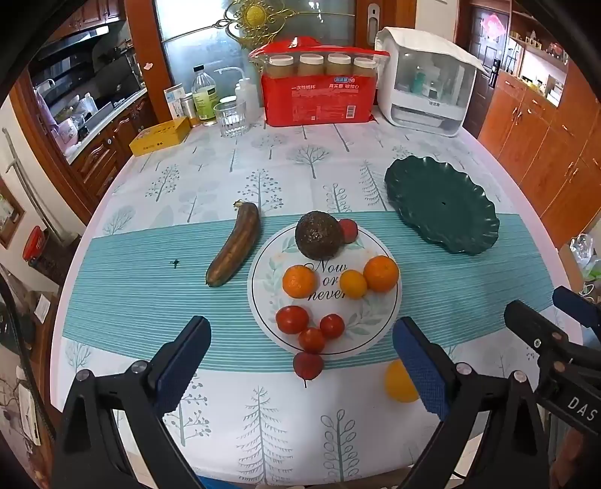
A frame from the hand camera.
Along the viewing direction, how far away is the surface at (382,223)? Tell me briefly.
Estimated at 13.5 inches.

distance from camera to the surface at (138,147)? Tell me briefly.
Around 20.1 inches.

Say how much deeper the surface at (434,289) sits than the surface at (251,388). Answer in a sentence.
The surface at (434,289) is 2.1 inches farther back.

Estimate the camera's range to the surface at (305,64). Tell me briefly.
15.2 inches from the camera.

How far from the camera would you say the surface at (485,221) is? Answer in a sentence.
It's 12.7 inches away.

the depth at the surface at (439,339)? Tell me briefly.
About 9.5 inches.

